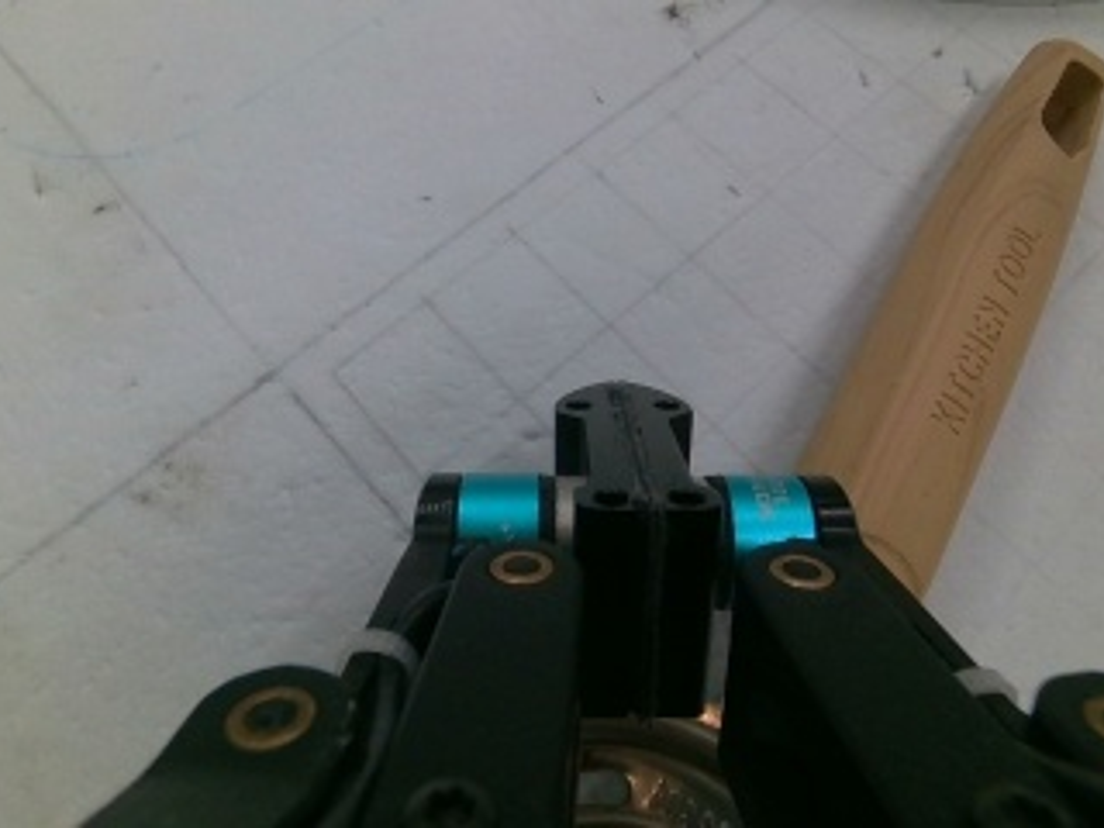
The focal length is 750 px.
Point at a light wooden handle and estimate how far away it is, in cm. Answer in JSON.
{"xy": [909, 422], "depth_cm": 9.5}
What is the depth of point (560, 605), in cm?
6.5
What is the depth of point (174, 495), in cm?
11.5
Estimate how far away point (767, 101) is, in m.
0.144
